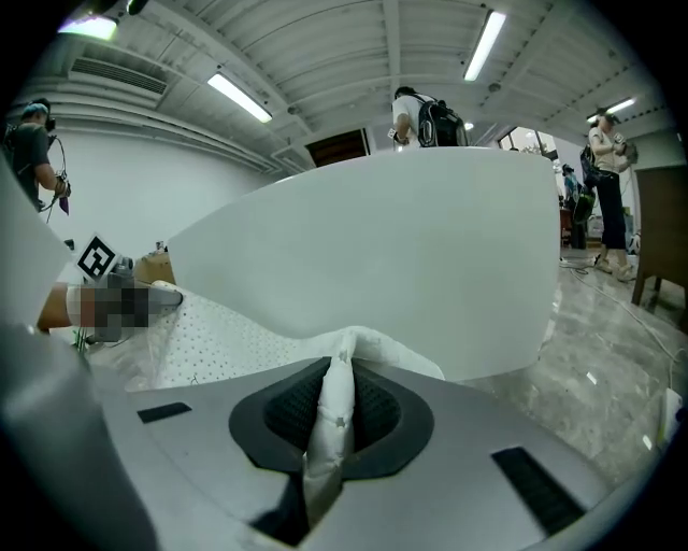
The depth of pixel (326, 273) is thirty-four centimetres.
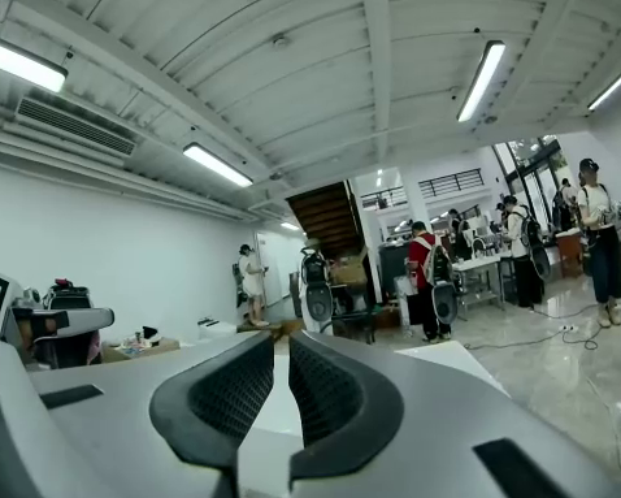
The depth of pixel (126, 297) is one hundred seventy-seven centimetres.
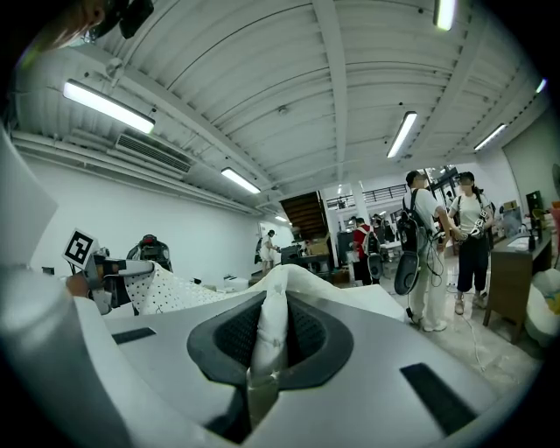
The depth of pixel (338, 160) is two hundred fifty-five centimetres.
